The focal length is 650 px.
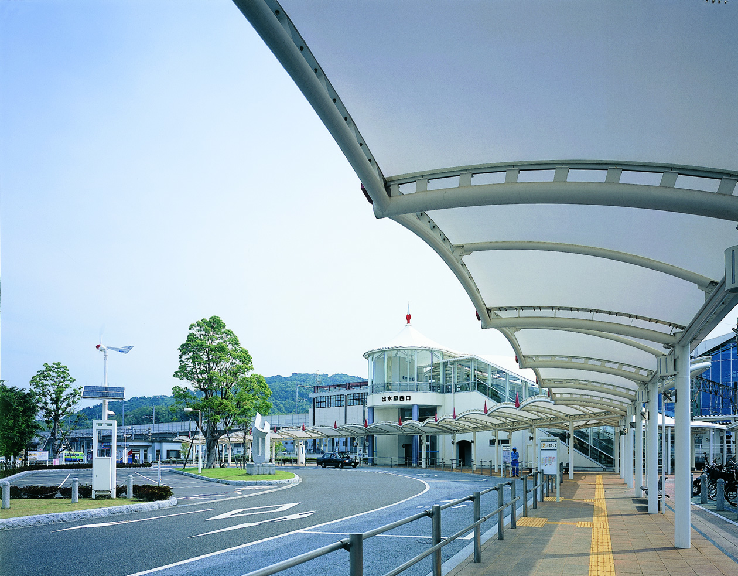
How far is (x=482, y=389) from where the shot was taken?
50781 mm

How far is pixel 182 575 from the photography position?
8461 mm

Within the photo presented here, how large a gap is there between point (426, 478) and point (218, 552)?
22161mm

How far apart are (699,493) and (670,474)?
14.7 metres

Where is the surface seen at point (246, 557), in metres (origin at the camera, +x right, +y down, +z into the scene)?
(-1.78, 3.93, 9.52)

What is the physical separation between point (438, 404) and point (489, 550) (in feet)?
146

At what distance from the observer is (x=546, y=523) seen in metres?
12.3

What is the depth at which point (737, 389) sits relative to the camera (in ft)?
67.7

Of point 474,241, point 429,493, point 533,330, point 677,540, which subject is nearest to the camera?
point 474,241

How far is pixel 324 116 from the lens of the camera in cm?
439

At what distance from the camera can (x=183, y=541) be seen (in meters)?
11.5

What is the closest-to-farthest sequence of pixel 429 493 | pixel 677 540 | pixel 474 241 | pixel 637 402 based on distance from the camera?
pixel 474 241 < pixel 677 540 < pixel 637 402 < pixel 429 493

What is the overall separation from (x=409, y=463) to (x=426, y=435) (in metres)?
4.41

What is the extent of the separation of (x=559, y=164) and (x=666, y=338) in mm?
5532

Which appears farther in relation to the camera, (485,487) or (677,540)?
(485,487)

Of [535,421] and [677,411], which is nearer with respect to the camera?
[677,411]

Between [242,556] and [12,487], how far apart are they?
13234 mm

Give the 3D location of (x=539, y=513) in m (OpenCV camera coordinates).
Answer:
(3.74, 4.93, 14.32)

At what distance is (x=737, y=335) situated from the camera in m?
6.77

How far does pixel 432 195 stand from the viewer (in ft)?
18.1

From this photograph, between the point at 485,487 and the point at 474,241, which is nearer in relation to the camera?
the point at 474,241

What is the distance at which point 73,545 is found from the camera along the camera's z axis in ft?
37.4

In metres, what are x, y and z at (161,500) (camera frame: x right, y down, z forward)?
(-5.87, 6.01, 18.50)
